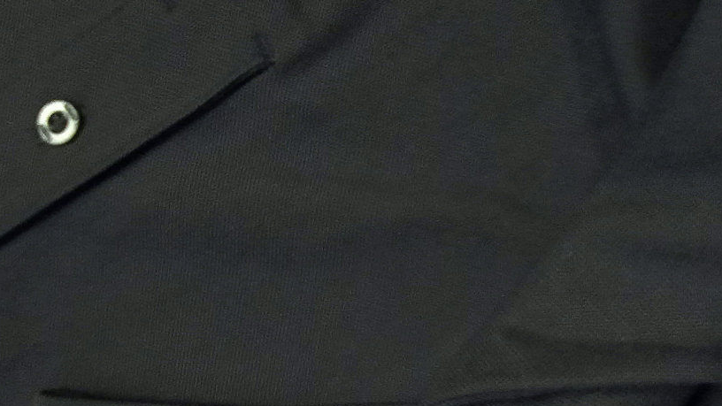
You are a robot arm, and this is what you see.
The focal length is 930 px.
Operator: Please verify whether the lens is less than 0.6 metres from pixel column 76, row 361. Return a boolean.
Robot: true
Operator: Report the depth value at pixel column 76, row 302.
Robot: approximately 25.8 centimetres
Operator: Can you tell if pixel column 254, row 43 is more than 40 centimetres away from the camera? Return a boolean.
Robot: false
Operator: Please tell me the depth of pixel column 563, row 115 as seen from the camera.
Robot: approximately 22.4 centimetres
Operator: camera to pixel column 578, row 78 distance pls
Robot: approximately 22.2 centimetres
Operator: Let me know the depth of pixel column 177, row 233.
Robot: approximately 24.9 centimetres
